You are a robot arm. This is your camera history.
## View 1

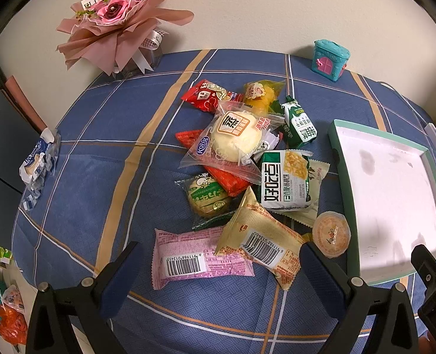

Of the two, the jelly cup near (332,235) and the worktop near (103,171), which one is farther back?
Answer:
The worktop.
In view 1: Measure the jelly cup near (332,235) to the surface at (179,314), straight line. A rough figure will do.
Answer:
Approximately 19 cm.
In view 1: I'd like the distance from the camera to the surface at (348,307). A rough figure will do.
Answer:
Approximately 4 cm.
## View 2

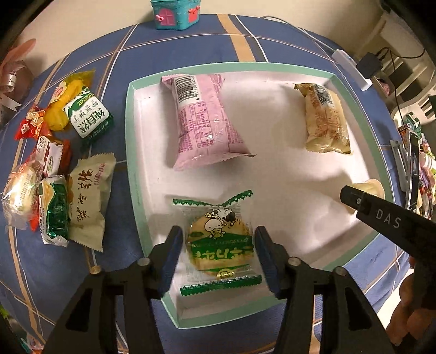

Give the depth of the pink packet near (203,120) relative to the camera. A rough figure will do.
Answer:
Approximately 12 cm.
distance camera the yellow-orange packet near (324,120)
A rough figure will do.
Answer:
Approximately 13 cm.
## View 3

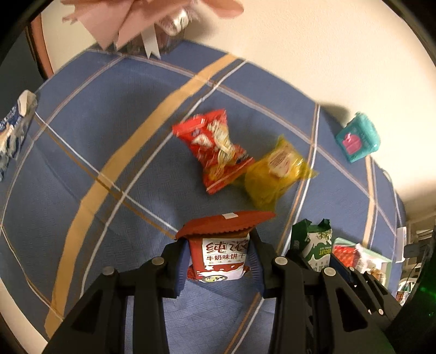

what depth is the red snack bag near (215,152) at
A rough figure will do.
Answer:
Approximately 17 cm.
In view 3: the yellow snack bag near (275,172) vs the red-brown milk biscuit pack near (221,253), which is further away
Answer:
The yellow snack bag.
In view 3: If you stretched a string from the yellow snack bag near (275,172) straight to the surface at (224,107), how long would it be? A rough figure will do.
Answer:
Approximately 13 cm.
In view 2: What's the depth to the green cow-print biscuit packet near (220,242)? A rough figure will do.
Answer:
Approximately 11 cm.
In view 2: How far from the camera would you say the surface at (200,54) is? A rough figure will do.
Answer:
Approximately 18 cm.
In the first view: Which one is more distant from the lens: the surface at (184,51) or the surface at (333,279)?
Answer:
The surface at (184,51).
